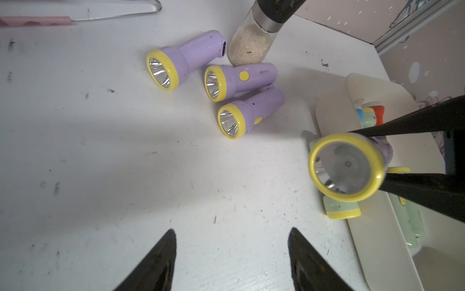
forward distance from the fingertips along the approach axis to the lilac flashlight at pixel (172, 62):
14.7 cm
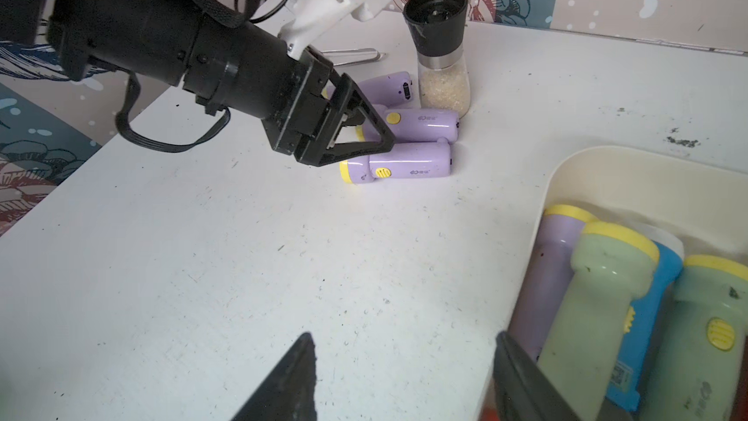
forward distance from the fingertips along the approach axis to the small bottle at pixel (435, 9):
27.4 cm
